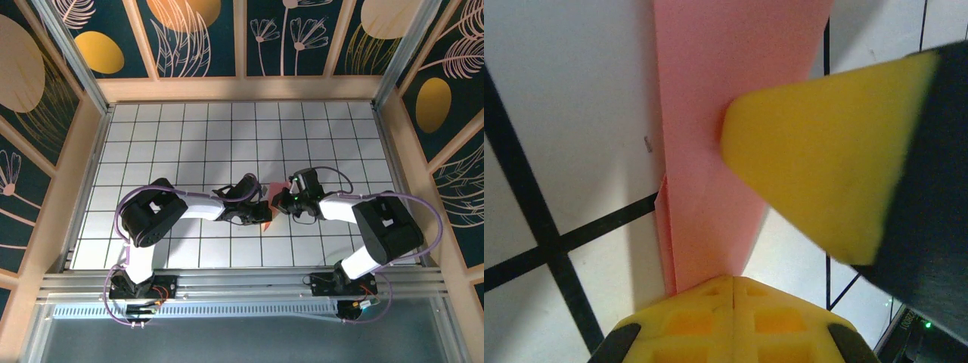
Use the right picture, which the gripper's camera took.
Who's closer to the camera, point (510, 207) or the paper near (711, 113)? Point (510, 207)
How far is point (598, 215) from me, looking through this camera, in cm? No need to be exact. Approx. 6cm
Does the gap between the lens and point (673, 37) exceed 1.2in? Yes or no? Yes
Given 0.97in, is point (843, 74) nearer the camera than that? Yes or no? No
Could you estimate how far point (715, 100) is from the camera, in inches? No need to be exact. Approx. 3in
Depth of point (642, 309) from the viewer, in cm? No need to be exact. Approx. 8cm
